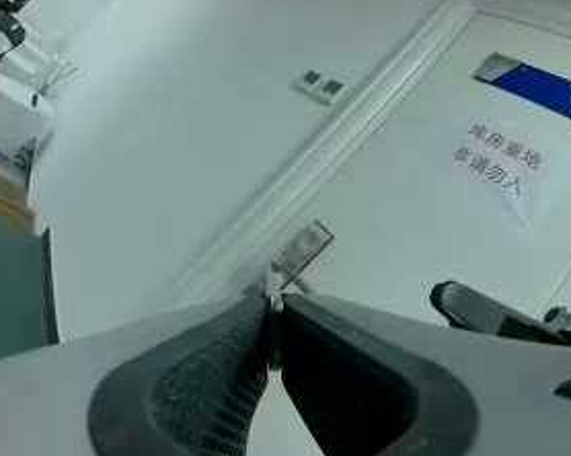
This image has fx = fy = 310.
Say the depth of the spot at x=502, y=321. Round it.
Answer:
23cm, roughly.
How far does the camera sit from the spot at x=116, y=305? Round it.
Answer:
The depth is 104cm.
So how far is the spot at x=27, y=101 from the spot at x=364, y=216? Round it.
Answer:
It's about 270cm.
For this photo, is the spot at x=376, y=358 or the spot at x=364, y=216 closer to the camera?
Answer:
The spot at x=376, y=358 is closest.
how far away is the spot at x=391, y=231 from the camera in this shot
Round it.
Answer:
Roughly 72cm.
